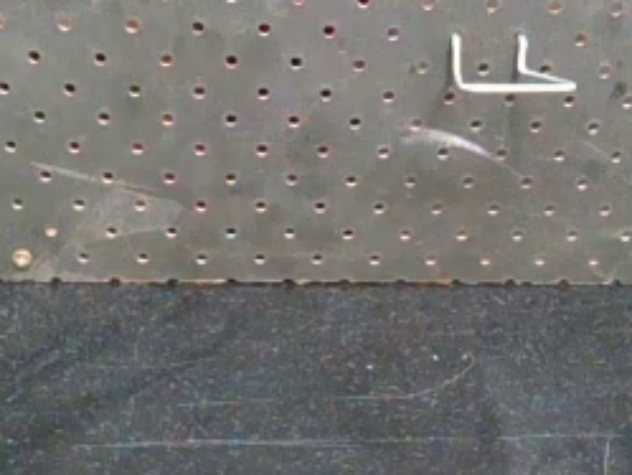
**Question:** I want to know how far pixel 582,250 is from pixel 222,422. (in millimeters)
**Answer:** 186 mm

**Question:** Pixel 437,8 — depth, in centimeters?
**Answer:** 32.3 cm

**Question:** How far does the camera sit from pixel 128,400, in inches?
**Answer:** 12.5 in

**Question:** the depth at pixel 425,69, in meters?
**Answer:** 0.335 m

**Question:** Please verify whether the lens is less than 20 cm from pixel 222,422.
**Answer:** no

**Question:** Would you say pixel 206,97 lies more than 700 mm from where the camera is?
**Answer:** no

